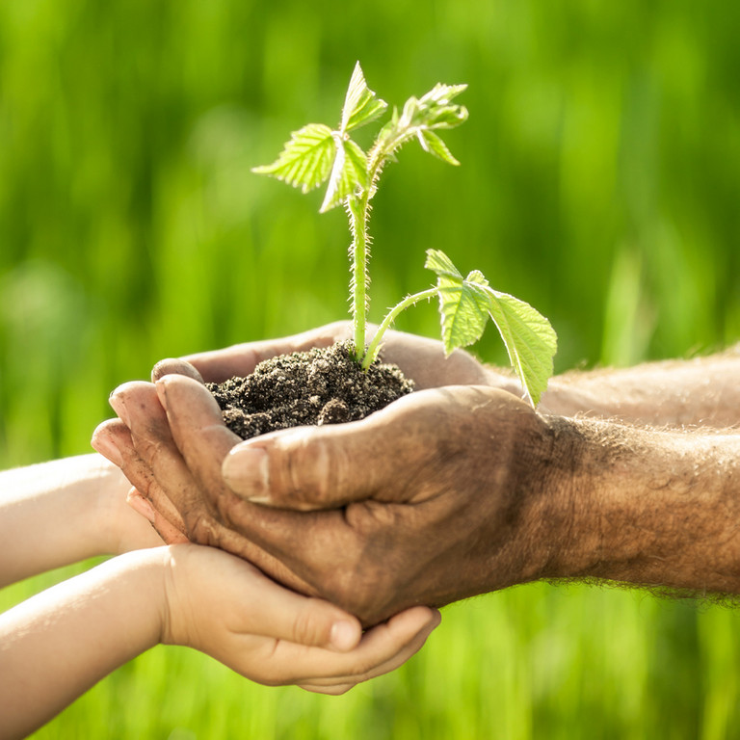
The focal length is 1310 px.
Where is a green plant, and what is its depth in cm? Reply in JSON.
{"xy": [356, 196], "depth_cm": 52.2}
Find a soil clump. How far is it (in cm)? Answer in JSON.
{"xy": [307, 390], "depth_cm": 52.5}
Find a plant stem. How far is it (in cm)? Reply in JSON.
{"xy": [359, 270], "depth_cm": 53.1}
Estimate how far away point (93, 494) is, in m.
0.604
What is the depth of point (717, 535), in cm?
55.0
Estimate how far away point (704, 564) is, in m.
0.555
